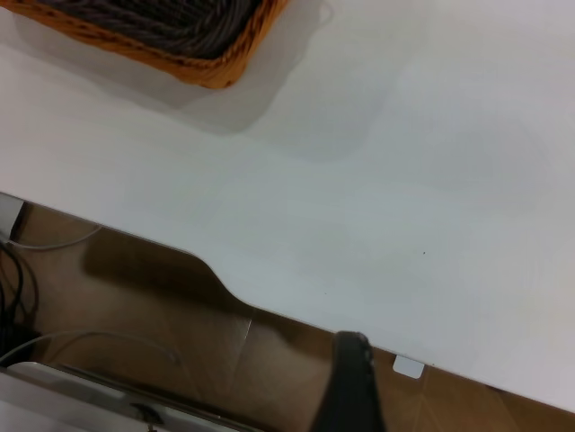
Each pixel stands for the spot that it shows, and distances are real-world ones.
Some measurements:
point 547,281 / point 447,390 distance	92 centimetres
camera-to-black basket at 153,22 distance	39 centimetres
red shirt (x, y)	Red shirt not visible
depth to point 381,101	49 centimetres
